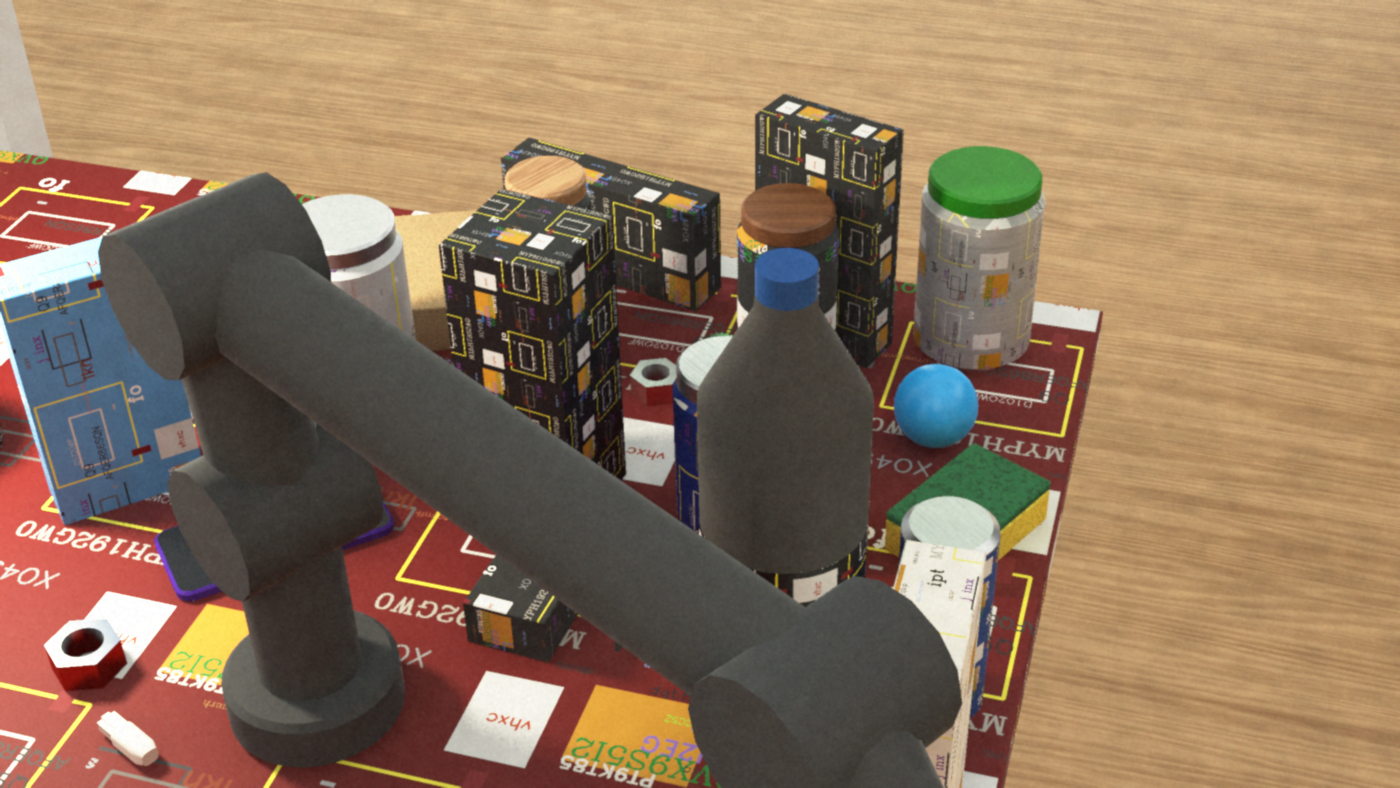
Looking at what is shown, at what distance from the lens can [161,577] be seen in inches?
45.34

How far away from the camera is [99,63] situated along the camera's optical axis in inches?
146.00

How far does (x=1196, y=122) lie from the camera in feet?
11.259

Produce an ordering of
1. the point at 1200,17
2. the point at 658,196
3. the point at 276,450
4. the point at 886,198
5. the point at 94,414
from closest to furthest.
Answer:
the point at 276,450, the point at 94,414, the point at 886,198, the point at 658,196, the point at 1200,17

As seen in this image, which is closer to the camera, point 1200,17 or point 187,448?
point 187,448

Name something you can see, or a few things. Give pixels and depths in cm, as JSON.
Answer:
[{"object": "ball", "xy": [936, 406], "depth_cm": 120.5}, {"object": "box", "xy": [541, 317], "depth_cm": 107.5}]

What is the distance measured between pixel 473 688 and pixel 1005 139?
2.510 m

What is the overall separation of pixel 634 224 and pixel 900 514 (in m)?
0.349

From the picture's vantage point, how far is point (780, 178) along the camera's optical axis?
127.1cm

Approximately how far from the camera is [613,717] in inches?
41.33

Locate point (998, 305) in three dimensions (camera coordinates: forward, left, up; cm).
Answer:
(127.3, -20.8, 6.2)

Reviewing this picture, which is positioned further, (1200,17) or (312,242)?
(1200,17)

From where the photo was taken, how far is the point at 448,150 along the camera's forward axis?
3395 millimetres

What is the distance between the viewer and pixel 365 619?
106.8cm

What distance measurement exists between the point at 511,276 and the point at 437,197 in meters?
2.239

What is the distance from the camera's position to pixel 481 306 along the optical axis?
109.3cm

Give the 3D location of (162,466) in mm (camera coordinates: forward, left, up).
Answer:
(1206, 355, -48)

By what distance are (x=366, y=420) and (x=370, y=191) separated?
2.528 meters
